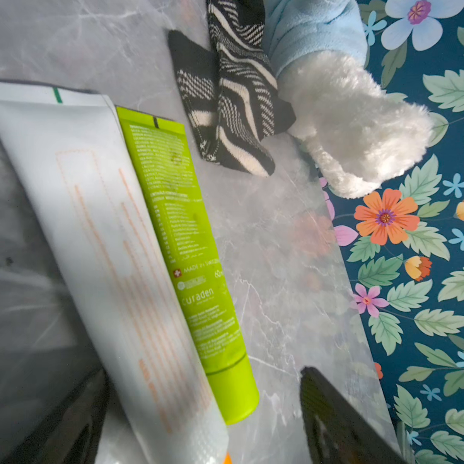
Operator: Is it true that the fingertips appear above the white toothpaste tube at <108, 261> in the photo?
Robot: No.
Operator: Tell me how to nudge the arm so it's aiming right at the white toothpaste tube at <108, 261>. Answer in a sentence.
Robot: The lateral and vertical move bringing the gripper in line with the white toothpaste tube at <108, 261> is 1.4 inches left and 1.5 inches up.
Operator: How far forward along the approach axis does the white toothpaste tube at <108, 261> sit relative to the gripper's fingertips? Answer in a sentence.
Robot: The axial distance from the jaws to the white toothpaste tube at <108, 261> is 0.6 inches.
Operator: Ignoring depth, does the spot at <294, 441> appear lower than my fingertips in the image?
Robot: Yes.
